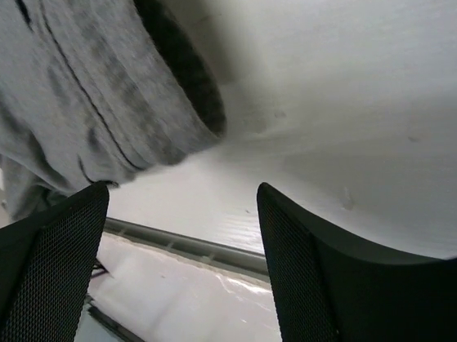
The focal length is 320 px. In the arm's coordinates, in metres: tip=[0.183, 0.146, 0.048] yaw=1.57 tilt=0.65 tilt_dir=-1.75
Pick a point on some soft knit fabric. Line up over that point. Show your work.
Soft knit fabric: at (83, 88)
Going straight down, the gripper lands at: (227, 141)
Error right in the picture ≈ -0.094 m
Error up in the picture ≈ 0.005 m
Picture right, in the arm's axes = (cos(yaw), sin(yaw)) = (cos(1.57), sin(1.57)) = (0.001, 1.000)
Picture up, in the arm's axes = (-sin(yaw), cos(yaw)) = (-1.000, 0.001)
Move = error right * picture right + error up * picture up = -0.094 * (0.001, 1.000) + 0.005 * (-1.000, 0.001) = (-0.005, -0.094) m
Goal = tip + move = (0.183, 0.146) + (-0.005, -0.094) = (0.178, 0.052) m
Length of the move = sqrt((-0.005)^2 + (-0.094)^2) = 0.094 m
Lined up before the move (within 0.02 m)? 0.094 >= 0.02, so no
